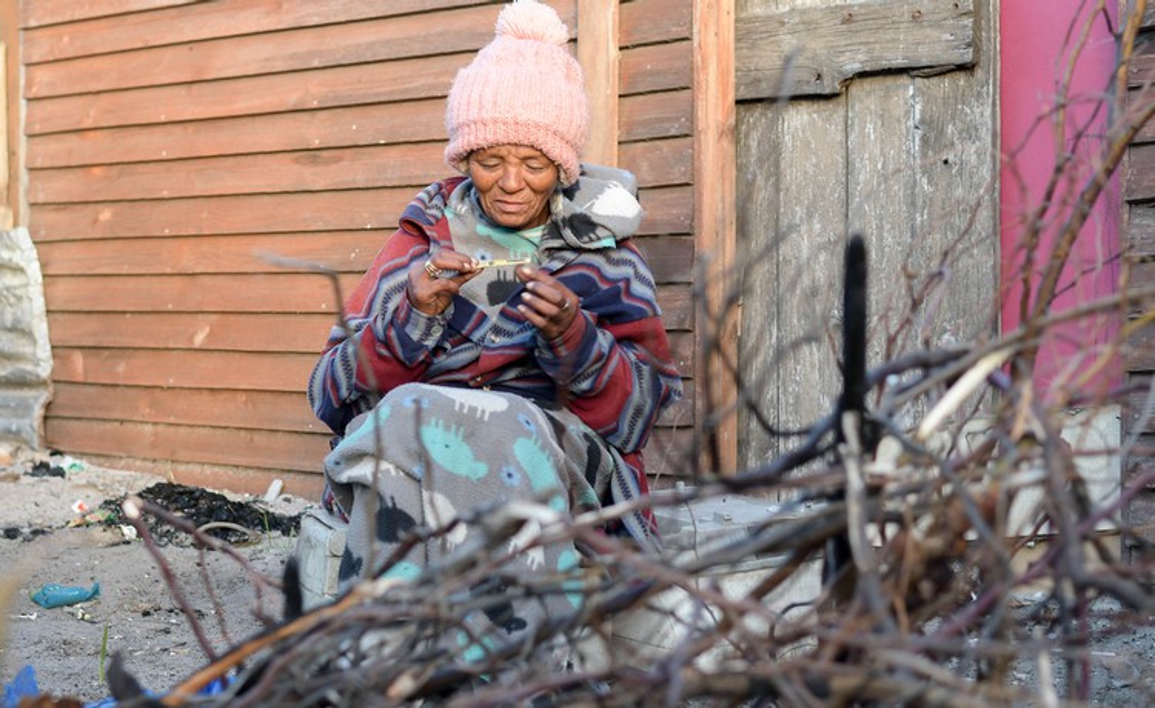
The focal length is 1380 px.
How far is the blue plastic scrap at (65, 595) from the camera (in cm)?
414.5
